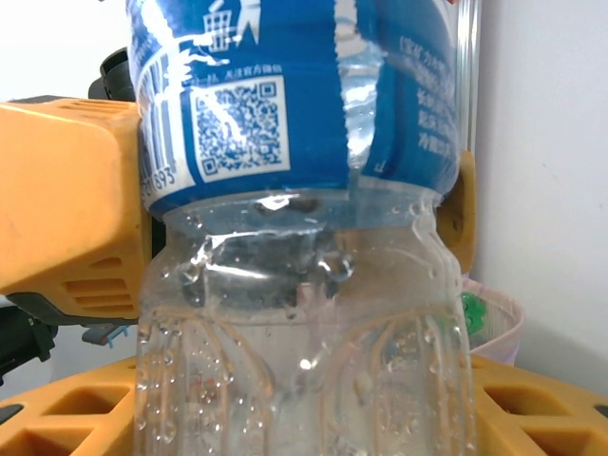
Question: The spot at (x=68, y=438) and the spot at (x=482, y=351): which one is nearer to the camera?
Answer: the spot at (x=68, y=438)

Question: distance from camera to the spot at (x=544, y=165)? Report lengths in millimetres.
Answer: 720 mm

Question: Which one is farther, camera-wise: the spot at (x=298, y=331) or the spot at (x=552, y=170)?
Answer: the spot at (x=552, y=170)

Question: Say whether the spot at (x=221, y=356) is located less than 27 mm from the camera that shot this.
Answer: no

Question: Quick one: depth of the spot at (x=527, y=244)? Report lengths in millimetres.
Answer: 782 mm

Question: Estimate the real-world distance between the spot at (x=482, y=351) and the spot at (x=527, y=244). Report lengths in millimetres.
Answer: 472 mm

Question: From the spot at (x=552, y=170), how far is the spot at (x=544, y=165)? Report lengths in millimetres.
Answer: 19 mm

